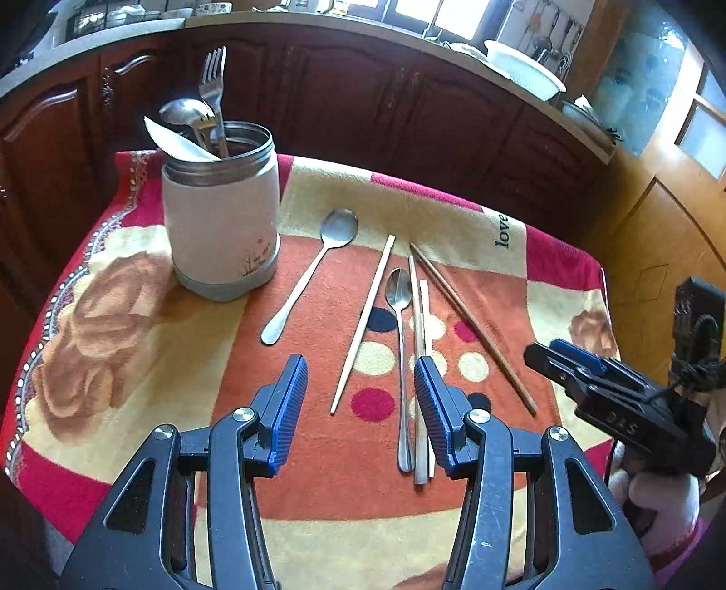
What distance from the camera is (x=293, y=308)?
0.797ft

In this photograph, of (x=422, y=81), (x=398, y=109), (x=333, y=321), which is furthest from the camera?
(x=398, y=109)

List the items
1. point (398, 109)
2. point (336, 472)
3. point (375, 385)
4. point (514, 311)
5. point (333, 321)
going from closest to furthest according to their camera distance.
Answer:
point (336, 472), point (375, 385), point (333, 321), point (514, 311), point (398, 109)

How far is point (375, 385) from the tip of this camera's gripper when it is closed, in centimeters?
9.7

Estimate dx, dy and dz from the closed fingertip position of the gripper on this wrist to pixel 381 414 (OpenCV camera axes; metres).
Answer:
(0.018, 0.057, 0.075)

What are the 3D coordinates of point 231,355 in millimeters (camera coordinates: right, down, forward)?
(-100, 46, 201)

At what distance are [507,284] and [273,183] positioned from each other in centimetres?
30.6

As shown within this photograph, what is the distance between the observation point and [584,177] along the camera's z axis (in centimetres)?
82.0

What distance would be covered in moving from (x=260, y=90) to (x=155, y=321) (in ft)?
2.95

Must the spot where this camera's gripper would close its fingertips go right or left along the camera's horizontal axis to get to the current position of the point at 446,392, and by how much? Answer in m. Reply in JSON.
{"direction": "right", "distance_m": 0.030}

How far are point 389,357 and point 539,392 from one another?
0.18 metres

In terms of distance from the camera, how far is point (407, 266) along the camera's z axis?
31.2 cm

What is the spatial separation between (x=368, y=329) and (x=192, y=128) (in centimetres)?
23.5

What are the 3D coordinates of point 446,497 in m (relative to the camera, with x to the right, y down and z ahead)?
(0.068, 0.158, 0.172)

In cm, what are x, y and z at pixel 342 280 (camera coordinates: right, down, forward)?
(-1.7, -1.7, 27.7)

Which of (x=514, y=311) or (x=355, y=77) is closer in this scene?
(x=514, y=311)

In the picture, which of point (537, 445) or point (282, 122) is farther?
point (282, 122)

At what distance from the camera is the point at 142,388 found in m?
0.16

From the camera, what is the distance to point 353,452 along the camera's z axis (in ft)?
0.60

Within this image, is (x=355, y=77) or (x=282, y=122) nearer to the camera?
(x=355, y=77)

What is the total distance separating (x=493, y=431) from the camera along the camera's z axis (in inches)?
2.66

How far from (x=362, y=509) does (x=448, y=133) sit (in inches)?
40.43

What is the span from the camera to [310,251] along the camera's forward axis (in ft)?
0.95

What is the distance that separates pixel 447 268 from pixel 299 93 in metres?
0.82

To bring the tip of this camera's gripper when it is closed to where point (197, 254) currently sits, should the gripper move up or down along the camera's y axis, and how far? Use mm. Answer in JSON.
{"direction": "up", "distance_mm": 67}

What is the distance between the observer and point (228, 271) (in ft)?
0.68

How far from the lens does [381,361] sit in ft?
0.77
